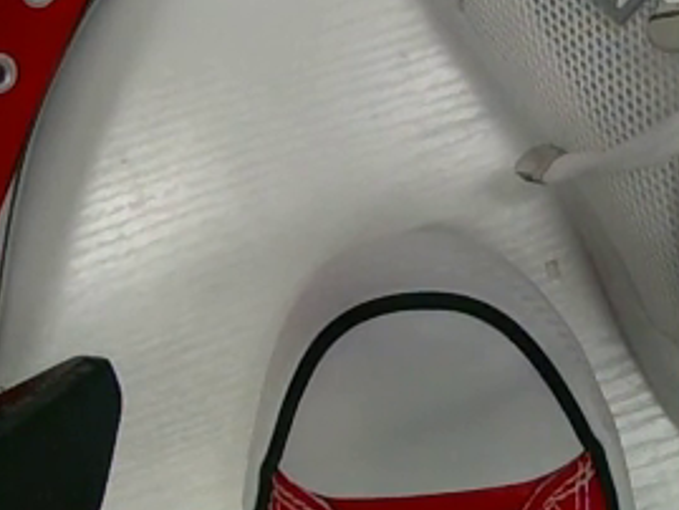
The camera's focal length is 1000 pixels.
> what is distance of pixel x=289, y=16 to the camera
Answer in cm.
24.4 cm
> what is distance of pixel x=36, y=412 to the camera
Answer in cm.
12.4 cm
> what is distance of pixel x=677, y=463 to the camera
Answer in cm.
24.8 cm
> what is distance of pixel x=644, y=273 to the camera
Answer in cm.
20.3 cm
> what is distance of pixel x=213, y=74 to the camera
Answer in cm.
24.6 cm
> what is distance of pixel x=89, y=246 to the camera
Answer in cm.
25.0 cm
